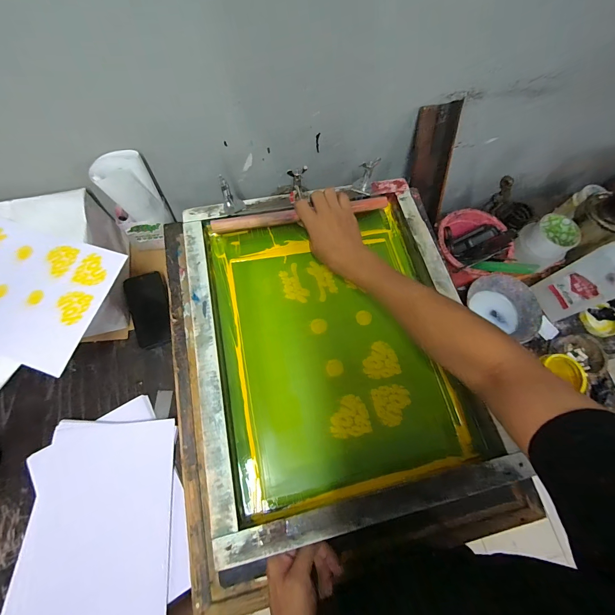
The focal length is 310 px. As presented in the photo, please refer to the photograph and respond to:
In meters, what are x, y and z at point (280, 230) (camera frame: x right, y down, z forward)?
(-0.050, -0.143, 0.579)

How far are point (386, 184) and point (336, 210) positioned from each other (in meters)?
0.172

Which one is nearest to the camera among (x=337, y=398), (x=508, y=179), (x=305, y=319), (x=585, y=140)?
(x=337, y=398)

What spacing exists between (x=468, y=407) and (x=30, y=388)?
0.805m

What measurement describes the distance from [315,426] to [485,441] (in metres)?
0.243

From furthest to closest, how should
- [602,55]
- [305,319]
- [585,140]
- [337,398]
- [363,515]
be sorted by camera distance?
1. [585,140]
2. [602,55]
3. [305,319]
4. [337,398]
5. [363,515]

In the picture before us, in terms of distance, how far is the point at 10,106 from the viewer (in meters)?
0.712

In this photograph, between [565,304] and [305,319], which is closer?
[305,319]

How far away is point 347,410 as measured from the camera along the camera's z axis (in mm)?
450

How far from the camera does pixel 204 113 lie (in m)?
0.830

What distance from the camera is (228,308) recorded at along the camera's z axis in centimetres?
50.6

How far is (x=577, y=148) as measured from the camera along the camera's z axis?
88.3 centimetres

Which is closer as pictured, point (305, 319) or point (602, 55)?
point (305, 319)

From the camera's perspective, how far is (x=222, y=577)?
1.324ft

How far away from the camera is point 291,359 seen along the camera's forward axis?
47.3 centimetres

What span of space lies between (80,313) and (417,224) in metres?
0.584

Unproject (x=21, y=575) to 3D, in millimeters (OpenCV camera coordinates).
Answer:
(-464, 435, 504)

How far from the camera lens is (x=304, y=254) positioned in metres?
0.558

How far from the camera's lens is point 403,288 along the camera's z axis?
1.358 ft

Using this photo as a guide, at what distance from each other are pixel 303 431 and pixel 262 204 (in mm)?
379

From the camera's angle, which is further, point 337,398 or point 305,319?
point 305,319

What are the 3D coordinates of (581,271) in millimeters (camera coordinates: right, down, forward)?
(539, -70, 611)

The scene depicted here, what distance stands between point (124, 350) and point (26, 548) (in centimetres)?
34.9
